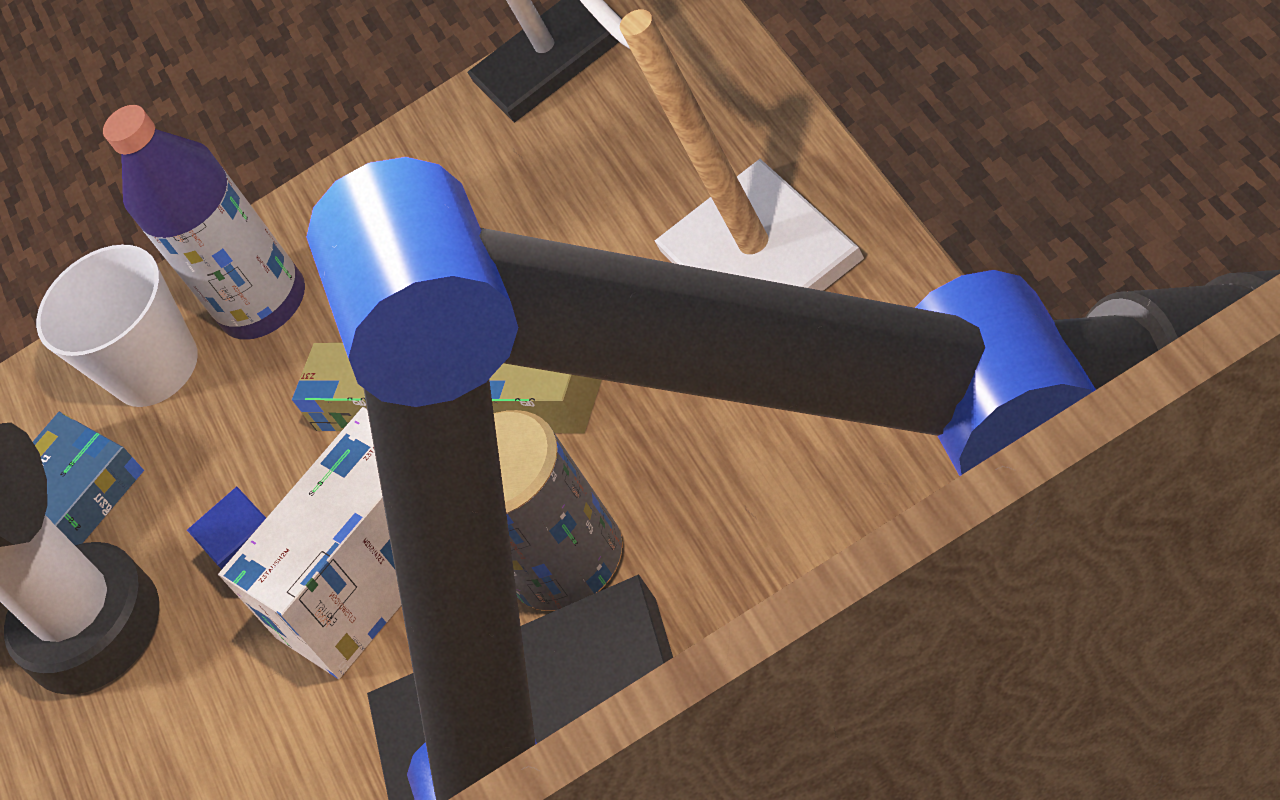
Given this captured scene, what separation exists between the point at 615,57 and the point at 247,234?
0.938 ft

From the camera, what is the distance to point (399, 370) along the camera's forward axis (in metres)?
1.04

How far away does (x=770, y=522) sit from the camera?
5.190 ft

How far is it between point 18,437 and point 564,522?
33.6cm

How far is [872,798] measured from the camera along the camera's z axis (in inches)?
36.42

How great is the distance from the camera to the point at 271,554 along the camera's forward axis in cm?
160.6

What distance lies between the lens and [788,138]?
1.76m

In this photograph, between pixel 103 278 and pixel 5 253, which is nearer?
pixel 103 278

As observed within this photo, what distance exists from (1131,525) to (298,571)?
0.80 metres

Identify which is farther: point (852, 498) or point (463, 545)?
point (852, 498)

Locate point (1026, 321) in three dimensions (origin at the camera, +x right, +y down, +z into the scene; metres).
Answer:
(0.162, -0.033, 1.135)

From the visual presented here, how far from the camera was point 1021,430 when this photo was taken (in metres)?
1.12

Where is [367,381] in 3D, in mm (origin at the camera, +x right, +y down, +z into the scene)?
(-105, -7, 1041)

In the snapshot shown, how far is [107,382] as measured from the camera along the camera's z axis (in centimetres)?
180.5

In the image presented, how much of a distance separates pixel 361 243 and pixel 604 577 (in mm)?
585

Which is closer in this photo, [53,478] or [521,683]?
[521,683]

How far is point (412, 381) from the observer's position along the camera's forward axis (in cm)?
104.9
